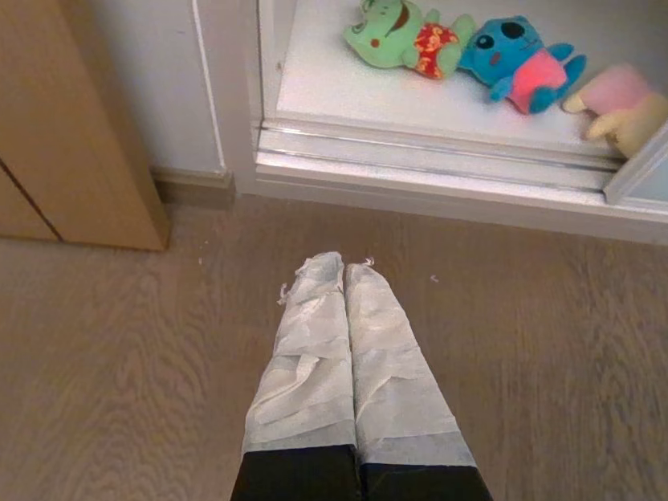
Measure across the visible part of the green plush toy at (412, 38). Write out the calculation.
Actual span ≈ 17.5 cm
Endpoints: (355, 25), (461, 50)
Span in pixels = √((461 - 355)² + (50 - 25)²) = 109 px
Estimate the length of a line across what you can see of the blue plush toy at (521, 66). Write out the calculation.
Actual span ≈ 17.1 cm
Endpoints: (472, 37), (565, 93)
Span in pixels = √((565 - 472)² + (93 - 37)²) = 109 px
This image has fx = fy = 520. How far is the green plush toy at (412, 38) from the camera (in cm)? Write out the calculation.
Depth = focal length · actual span / span in pixels = 520 · 17.5 / 109 = 83.5 cm
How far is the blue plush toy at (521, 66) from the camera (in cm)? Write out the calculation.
Depth = focal length · actual span / span in pixels = 520 · 17.1 / 109 = 81.6 cm
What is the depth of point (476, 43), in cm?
83.2
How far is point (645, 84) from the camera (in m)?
0.782
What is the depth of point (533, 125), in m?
0.843
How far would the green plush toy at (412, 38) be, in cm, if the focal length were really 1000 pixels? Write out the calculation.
Depth = focal length · actual span / span in pixels = 1000 · 17.5 / 109 = 160.6 cm
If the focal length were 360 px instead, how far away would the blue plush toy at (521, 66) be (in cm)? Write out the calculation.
Depth = focal length · actual span / span in pixels = 360 · 17.1 / 109 = 56.5 cm
